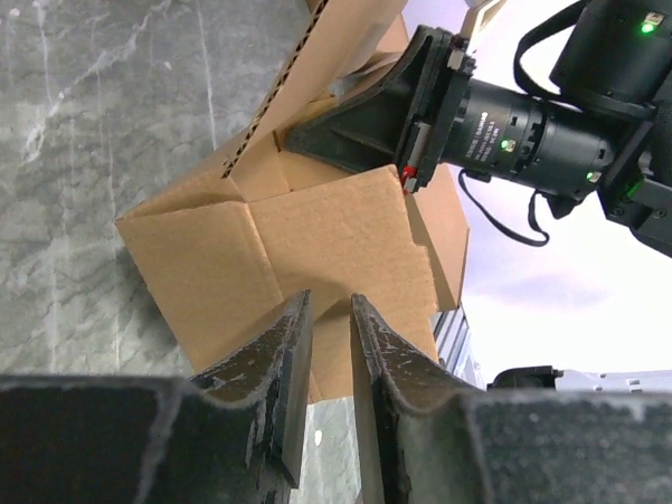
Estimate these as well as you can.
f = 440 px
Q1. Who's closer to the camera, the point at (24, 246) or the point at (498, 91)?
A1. point at (24, 246)

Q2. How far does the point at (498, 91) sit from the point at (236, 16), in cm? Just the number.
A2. 20.8

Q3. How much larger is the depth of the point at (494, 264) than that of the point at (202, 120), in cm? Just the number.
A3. 43.0

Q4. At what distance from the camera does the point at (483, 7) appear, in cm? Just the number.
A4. 24.5

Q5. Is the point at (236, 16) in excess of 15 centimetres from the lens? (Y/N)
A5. Y

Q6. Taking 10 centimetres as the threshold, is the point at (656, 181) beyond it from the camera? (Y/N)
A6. Y

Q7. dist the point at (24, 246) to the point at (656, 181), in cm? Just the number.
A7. 32.3

